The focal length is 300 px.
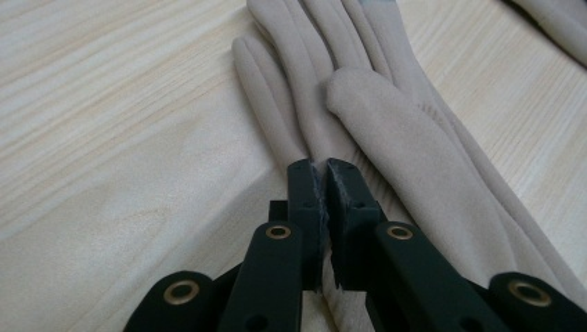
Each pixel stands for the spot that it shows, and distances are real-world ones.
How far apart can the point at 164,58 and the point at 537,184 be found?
0.568 ft

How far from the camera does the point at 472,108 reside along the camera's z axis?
0.142 meters

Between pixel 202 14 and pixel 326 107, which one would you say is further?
pixel 202 14

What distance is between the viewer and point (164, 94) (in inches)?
4.83

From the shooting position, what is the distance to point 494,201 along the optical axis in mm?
104

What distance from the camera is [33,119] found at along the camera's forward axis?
0.112 metres

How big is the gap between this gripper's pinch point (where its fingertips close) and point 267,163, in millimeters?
22

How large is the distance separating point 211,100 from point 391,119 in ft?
0.236

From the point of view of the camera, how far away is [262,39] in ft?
0.421

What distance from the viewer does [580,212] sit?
130 mm

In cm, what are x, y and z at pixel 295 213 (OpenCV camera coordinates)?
(0.1, 1.2, 7.7)

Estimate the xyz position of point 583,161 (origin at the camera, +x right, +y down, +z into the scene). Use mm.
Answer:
(137, -2, 140)

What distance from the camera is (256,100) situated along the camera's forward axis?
0.114 metres

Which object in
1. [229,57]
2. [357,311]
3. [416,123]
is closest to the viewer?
[357,311]

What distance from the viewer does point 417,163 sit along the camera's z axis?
0.099 meters

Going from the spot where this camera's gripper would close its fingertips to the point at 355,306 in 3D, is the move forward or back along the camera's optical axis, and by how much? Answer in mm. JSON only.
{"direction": "back", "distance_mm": 27}

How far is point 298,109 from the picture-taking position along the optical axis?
4.28 inches

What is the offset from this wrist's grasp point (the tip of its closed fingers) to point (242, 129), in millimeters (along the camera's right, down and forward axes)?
(-31, -21, 9)

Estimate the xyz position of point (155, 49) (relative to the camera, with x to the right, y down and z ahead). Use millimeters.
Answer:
(-59, -51, 130)

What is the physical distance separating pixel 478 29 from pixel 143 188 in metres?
0.186

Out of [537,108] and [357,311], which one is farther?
[537,108]

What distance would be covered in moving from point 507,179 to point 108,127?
0.166m

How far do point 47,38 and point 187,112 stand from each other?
0.225ft

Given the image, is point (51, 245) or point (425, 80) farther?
point (425, 80)

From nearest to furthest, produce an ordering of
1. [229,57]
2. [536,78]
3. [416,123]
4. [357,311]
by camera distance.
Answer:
[357,311]
[416,123]
[229,57]
[536,78]

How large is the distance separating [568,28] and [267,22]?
16.3cm

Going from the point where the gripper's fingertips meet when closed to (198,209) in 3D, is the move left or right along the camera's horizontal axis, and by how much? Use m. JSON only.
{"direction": "left", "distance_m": 0.044}
